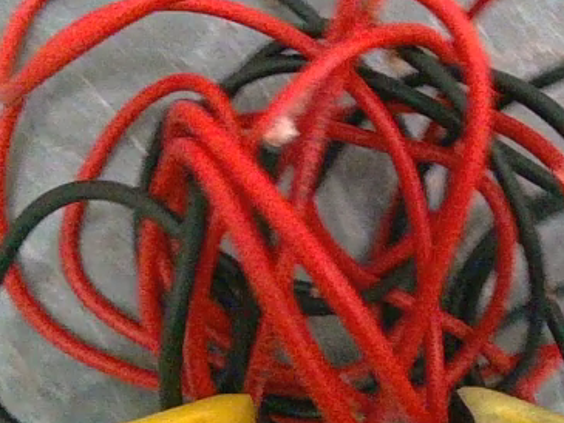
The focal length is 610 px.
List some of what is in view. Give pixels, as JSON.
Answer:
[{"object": "cables", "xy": [359, 181]}]

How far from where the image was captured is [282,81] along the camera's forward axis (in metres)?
0.13

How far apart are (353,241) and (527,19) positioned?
0.07 meters

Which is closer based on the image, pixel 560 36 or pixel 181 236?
pixel 181 236

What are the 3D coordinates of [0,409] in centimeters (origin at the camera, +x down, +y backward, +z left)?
(3.6, -11.5, 5.0)

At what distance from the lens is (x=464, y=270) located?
121 millimetres

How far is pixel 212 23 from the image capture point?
0.419 feet

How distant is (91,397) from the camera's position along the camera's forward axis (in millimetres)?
120

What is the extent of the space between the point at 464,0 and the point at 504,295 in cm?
7.0

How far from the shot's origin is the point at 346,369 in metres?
0.12

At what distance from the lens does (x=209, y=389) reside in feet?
0.36

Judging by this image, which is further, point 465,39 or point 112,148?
point 112,148

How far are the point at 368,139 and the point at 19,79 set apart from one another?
6.8cm

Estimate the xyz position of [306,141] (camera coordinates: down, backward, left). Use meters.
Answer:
(-0.011, -0.092, -0.004)

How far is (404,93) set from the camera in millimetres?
106

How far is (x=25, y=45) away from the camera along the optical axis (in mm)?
122

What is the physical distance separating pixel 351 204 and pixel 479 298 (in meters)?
0.03

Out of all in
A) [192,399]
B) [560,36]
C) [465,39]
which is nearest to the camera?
[465,39]
